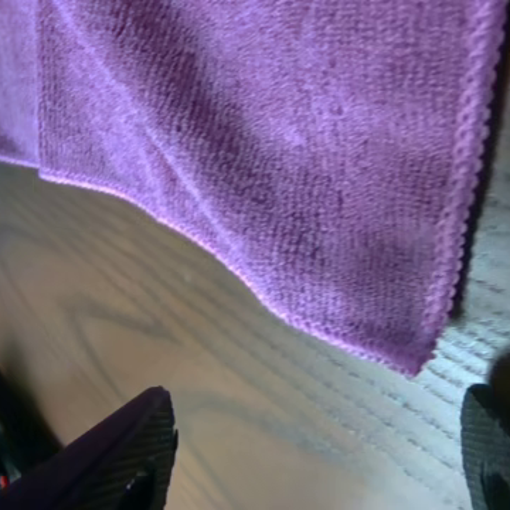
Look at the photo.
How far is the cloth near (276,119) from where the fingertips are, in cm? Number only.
7

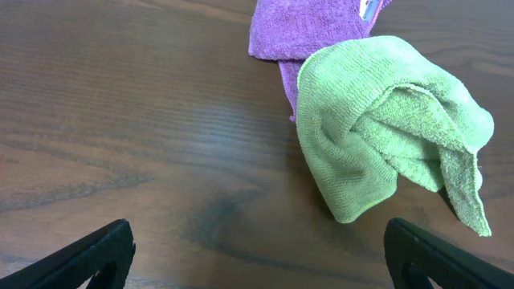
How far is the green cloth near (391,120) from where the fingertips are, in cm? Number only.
12

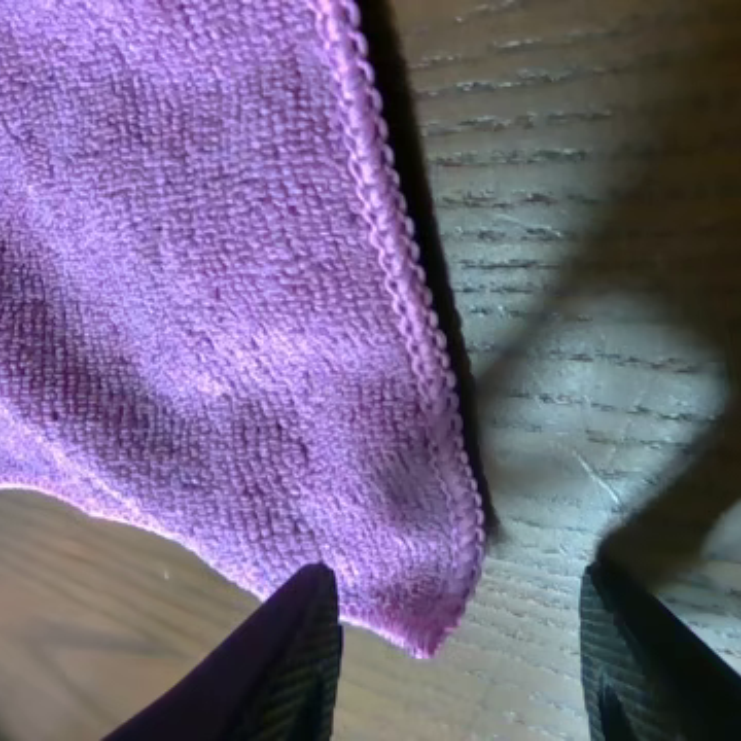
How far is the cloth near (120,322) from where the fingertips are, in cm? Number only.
7

